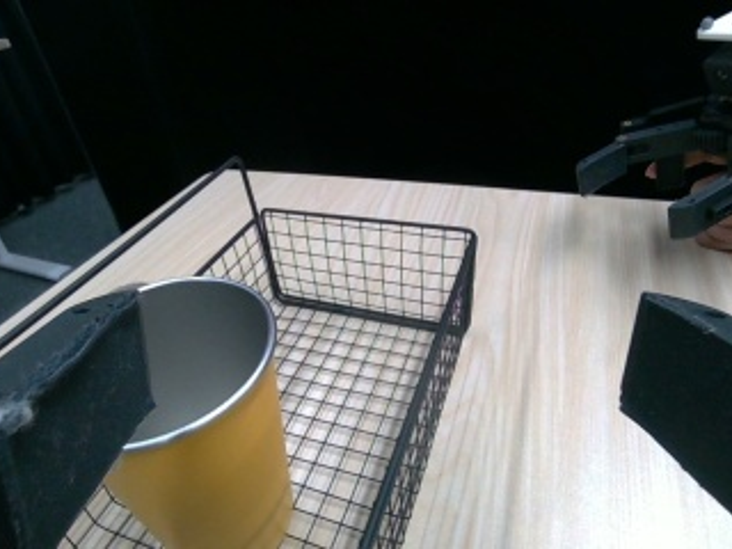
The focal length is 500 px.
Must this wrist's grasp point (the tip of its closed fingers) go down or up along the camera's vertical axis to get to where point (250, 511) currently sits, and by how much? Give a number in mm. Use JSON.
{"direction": "down", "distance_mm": 82}

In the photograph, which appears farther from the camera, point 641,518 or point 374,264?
point 374,264

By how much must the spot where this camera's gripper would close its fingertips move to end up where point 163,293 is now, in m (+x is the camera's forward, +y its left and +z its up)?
(0.090, 0.089, -0.001)

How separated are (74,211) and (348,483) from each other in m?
2.376

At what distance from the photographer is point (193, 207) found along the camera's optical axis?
1.748 feet

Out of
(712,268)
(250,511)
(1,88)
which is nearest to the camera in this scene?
(250,511)

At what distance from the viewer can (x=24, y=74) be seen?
2092 mm

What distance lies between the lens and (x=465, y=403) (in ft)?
0.941

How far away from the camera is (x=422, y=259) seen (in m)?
0.407

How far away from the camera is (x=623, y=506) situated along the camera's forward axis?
23.2cm

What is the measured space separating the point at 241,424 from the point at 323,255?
0.274m

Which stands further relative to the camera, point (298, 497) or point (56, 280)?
point (56, 280)

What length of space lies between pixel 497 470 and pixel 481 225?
0.243 meters

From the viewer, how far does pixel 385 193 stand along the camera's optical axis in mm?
512

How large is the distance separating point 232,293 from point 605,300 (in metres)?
0.265

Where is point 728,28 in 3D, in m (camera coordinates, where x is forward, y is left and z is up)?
(0.309, -0.218, 0.148)

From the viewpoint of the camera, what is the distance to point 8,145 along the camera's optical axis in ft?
6.884

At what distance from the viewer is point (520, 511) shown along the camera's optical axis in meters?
0.234

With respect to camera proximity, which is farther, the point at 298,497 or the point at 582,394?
the point at 582,394

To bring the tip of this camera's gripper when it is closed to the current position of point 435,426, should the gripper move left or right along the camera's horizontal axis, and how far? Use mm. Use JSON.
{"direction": "right", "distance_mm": 34}

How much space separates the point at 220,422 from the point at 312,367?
0.172m

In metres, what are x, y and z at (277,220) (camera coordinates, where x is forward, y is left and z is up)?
(0.488, 0.088, 0.053)

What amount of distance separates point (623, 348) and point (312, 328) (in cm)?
20.0

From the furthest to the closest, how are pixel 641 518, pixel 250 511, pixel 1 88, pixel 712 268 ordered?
pixel 1 88, pixel 712 268, pixel 641 518, pixel 250 511

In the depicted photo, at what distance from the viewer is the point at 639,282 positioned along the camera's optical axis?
1.190 feet

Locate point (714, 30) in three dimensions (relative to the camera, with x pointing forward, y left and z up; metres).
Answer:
(0.314, -0.214, 0.150)

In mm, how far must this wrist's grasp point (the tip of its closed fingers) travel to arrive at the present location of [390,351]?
216
